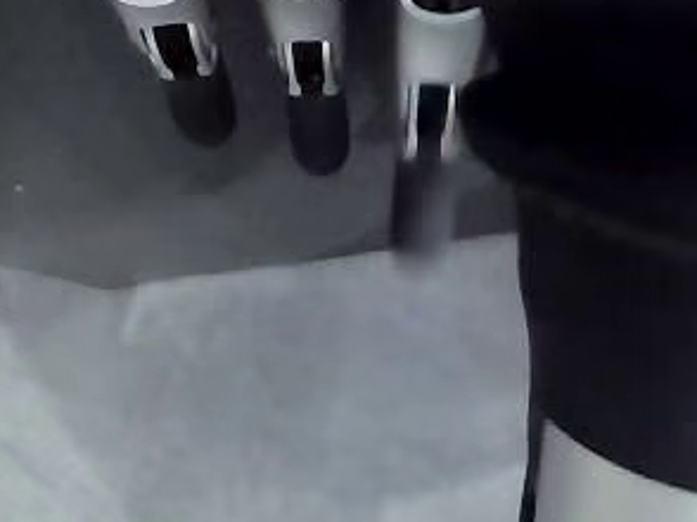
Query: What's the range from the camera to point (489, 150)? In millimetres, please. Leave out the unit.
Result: 70
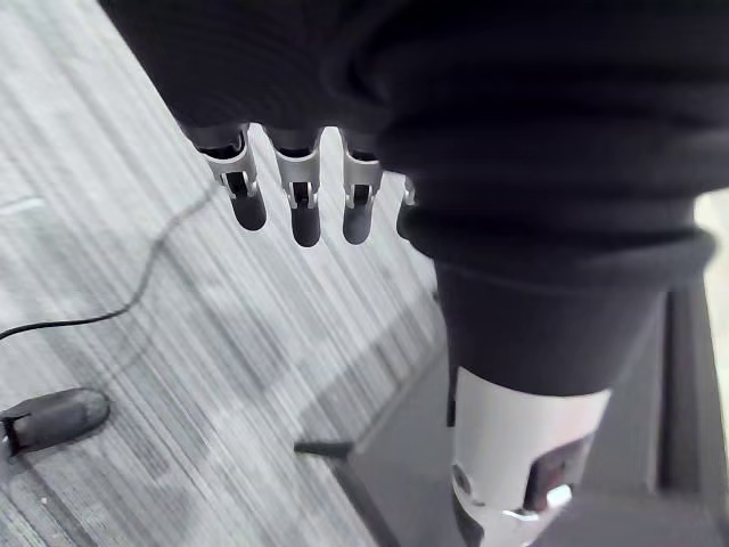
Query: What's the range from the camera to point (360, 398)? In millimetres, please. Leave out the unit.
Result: 777
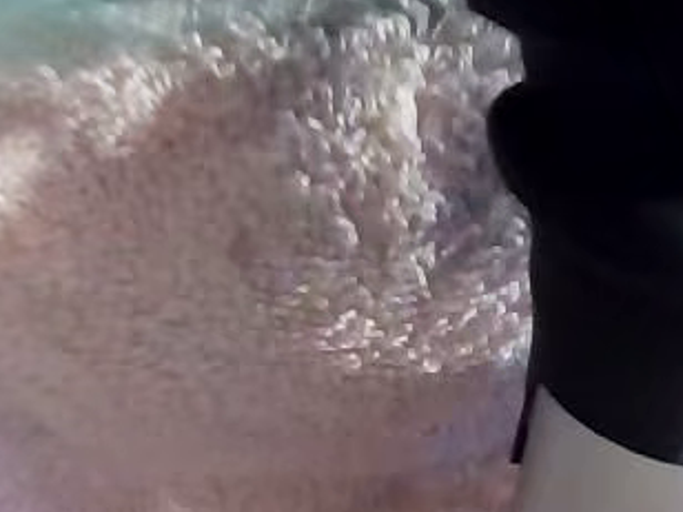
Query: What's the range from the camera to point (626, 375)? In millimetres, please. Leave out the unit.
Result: 85
